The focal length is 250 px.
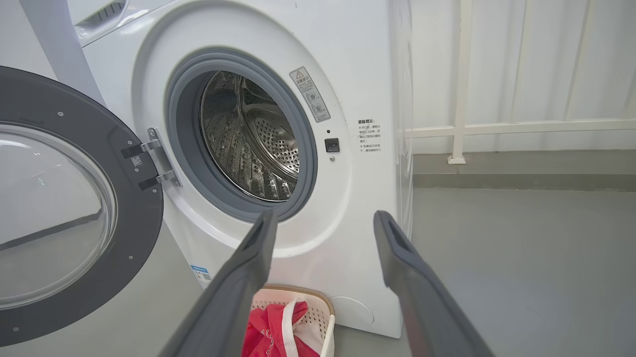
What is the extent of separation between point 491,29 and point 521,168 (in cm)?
55.2

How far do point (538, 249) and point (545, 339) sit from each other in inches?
12.27

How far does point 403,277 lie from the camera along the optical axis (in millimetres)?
70

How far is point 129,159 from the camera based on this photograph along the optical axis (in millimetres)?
490

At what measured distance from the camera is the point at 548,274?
610 millimetres

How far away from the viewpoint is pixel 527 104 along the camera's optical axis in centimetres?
91.0

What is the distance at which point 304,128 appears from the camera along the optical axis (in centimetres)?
39.5

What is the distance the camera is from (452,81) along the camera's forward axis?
0.95m

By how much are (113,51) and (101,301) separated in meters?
0.49

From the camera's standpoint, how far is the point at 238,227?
569 mm

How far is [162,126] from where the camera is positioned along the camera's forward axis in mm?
513

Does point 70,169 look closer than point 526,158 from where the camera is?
Yes

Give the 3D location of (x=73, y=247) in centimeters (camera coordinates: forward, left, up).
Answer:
(42.2, 44.6, -12.6)

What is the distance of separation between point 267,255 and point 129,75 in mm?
558

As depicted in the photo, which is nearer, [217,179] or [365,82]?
[365,82]

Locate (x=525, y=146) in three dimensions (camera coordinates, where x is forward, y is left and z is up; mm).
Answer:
(1008, -886, 139)

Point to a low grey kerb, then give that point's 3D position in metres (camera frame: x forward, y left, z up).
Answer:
(522, 174), at (0.932, -0.803, 0.016)

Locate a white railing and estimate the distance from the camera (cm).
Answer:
(462, 98), 94.9 cm

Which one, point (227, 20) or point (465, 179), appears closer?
point (227, 20)
